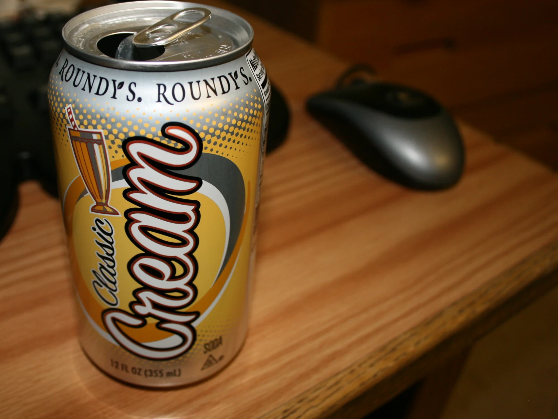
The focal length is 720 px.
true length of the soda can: 11.9 cm.
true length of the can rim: 5.7 cm.
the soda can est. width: 6.2 cm.
